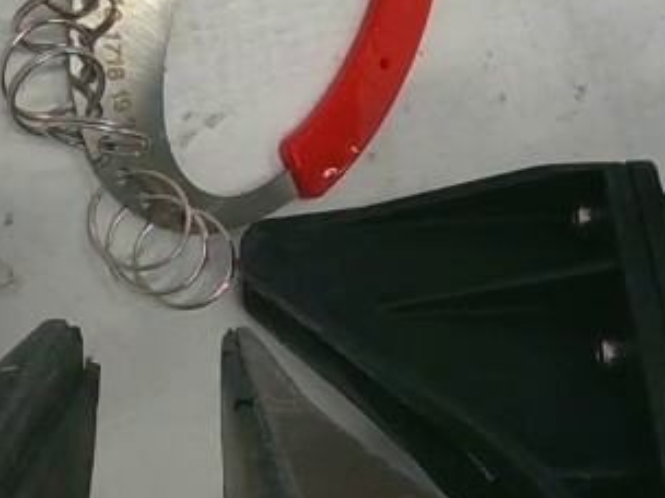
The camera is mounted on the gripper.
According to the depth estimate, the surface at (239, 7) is 9 in from the camera.
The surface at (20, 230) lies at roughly 8 in from the camera.
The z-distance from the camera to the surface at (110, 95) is 8 in.
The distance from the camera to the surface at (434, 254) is 8 in.
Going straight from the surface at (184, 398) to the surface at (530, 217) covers 4 in.
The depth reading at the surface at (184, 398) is 9 in.
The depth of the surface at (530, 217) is 8 in.
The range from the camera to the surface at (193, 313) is 9 in.
